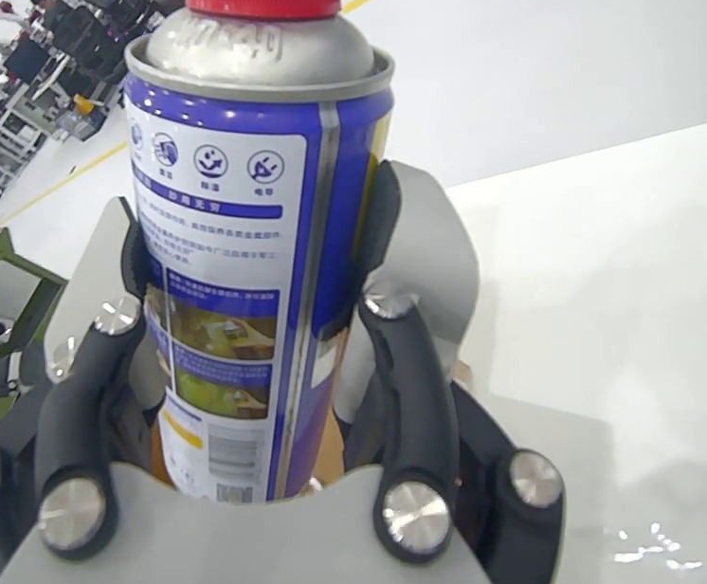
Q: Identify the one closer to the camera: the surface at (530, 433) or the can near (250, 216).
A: can near (250, 216)
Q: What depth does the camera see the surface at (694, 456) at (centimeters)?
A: 38.1
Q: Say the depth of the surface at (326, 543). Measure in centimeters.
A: 6.1
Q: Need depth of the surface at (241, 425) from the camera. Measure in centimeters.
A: 12.9
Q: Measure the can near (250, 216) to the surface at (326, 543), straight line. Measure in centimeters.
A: 5.6
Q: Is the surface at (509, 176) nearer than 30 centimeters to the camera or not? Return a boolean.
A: False
